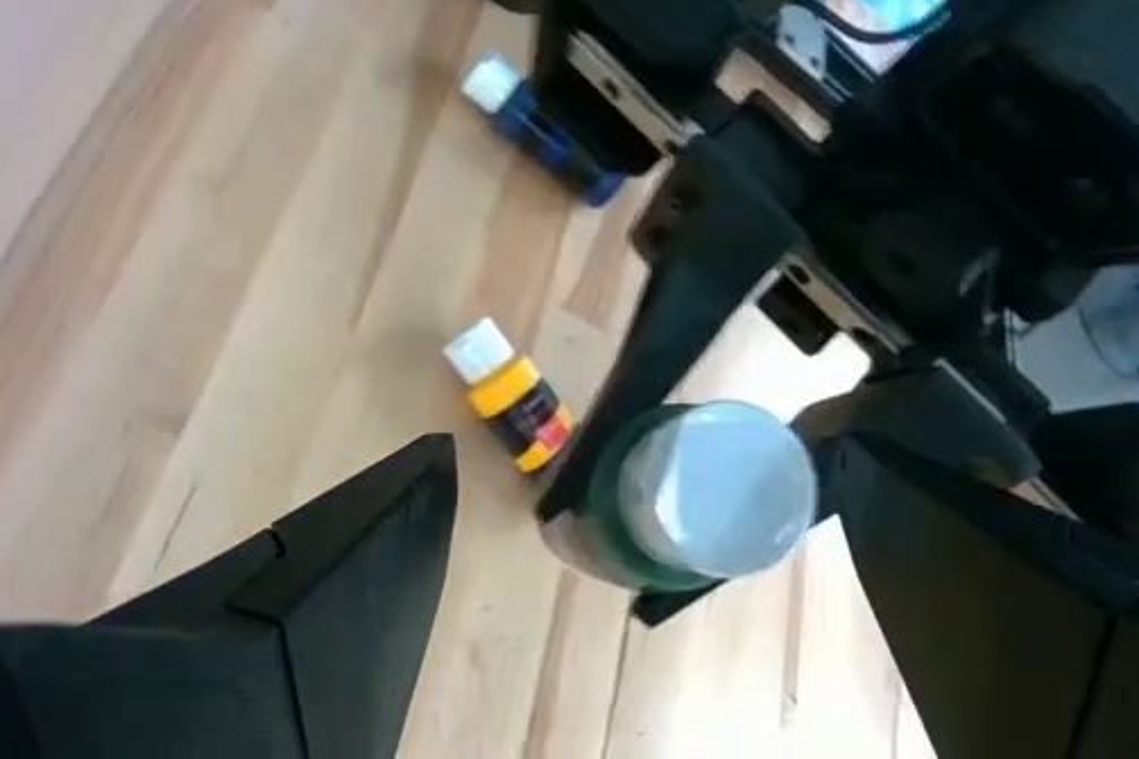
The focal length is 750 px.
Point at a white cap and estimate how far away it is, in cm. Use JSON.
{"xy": [478, 352], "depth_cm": 33.2}
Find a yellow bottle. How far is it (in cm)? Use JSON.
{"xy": [515, 399], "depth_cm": 33.2}
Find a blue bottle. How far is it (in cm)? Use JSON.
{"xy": [494, 87], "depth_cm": 37.8}
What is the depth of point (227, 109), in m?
0.318
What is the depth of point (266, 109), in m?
0.328
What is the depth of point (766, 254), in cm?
14.4
